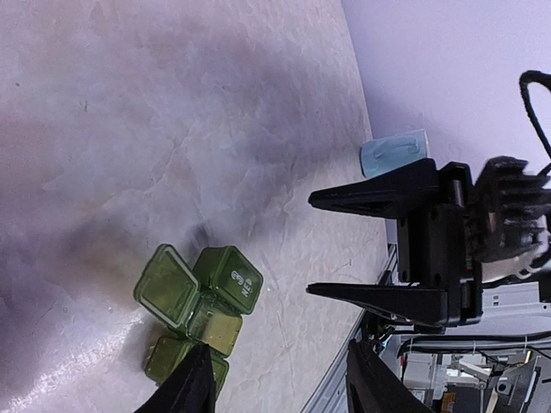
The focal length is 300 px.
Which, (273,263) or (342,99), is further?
(342,99)

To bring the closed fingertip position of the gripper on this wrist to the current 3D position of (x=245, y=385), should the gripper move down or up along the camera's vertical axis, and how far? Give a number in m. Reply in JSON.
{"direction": "down", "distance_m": 0.084}

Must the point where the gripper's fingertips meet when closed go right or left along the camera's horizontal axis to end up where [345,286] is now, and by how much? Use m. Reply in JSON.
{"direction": "right", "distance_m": 0.039}

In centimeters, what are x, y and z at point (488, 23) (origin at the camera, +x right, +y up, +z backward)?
(45.1, 39.0, -45.2)

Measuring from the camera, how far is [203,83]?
0.191 meters

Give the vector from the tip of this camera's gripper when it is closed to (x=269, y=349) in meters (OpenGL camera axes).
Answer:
(-0.007, -0.067, -0.138)

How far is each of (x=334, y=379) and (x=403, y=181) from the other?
0.288m

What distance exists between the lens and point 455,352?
642 mm

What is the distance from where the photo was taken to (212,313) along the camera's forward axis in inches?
6.02

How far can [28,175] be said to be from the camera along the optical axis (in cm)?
9.7

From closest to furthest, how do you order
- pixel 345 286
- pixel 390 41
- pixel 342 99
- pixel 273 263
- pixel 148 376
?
pixel 148 376 < pixel 345 286 < pixel 273 263 < pixel 342 99 < pixel 390 41

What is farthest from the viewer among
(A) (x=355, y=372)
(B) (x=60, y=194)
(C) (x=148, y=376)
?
(C) (x=148, y=376)

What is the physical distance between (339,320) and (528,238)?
1.010ft

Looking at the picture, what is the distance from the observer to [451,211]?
16.0cm

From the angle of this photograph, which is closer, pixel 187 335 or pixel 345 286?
pixel 187 335

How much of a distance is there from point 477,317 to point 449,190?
81 mm

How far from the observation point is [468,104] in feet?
1.740

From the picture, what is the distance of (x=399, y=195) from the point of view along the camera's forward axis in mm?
171

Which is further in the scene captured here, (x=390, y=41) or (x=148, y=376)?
(x=390, y=41)

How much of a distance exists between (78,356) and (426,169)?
213 mm

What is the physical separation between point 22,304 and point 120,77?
12.0 cm

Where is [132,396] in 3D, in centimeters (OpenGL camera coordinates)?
(-7.5, -9.8, -12.5)

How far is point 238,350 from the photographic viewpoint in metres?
0.200

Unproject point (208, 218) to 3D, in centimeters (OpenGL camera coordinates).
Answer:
(-4.3, -0.7, -18.8)

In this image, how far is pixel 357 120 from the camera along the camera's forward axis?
19.49 inches

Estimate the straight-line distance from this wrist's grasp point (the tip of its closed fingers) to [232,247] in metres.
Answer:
0.082
